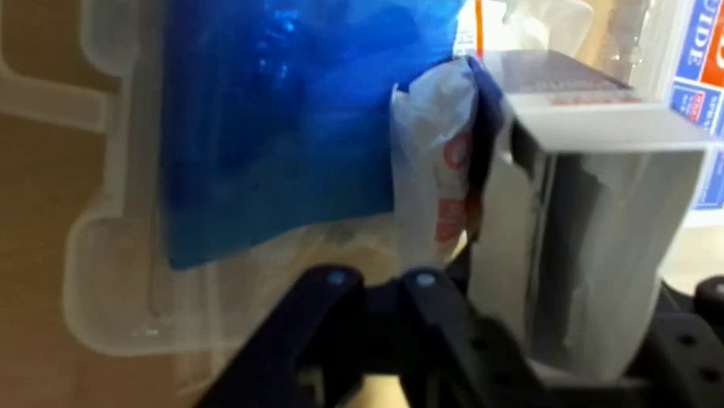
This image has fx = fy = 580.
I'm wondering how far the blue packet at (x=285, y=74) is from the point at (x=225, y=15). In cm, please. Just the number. 2.3
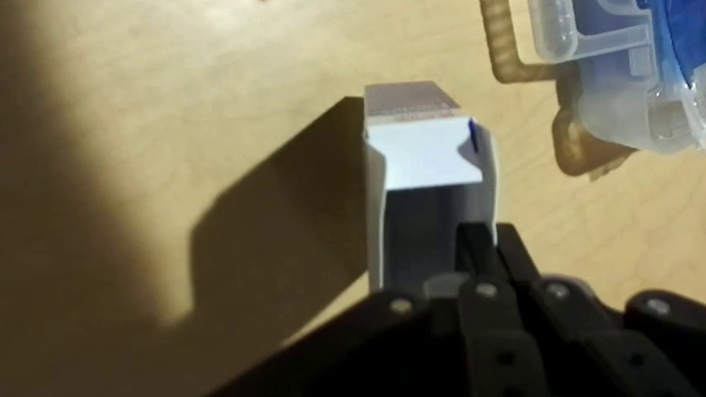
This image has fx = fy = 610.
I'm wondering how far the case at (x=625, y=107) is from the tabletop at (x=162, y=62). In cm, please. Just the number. 22.2
